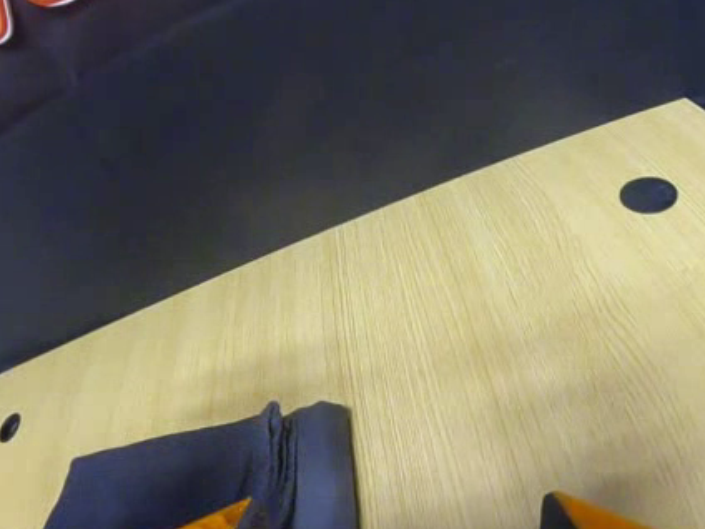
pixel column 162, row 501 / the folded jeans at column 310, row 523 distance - 13.6 centimetres
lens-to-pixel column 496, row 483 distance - 30.9 centimetres
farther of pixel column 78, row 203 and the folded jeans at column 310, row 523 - pixel column 78, row 203
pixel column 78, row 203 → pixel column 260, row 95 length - 24.3 centimetres
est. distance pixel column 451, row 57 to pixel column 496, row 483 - 40.5 centimetres
